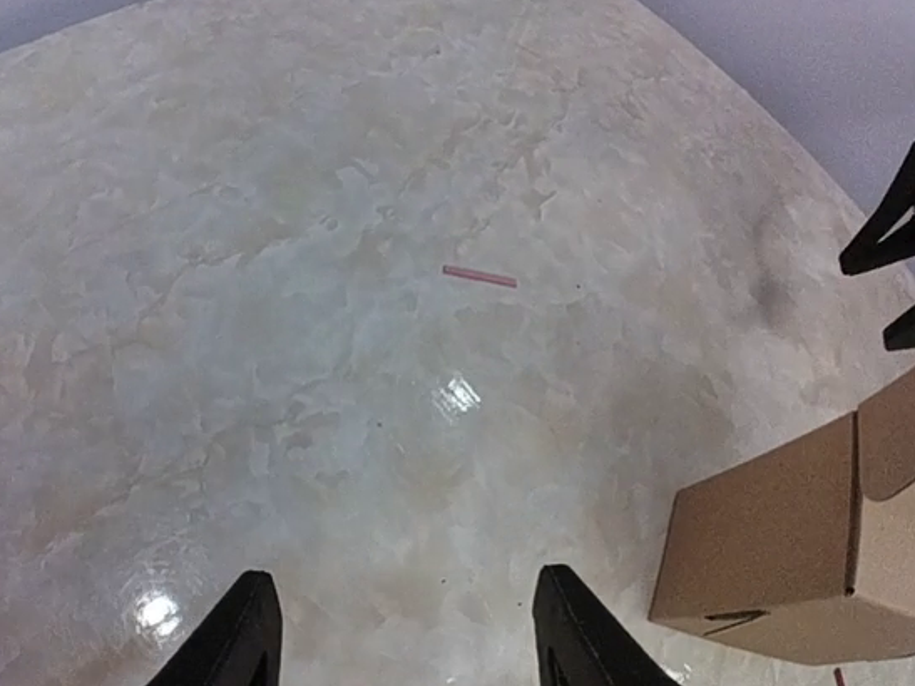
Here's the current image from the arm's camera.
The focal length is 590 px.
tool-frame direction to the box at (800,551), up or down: Down
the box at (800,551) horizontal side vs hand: Right
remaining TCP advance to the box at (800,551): 3 cm
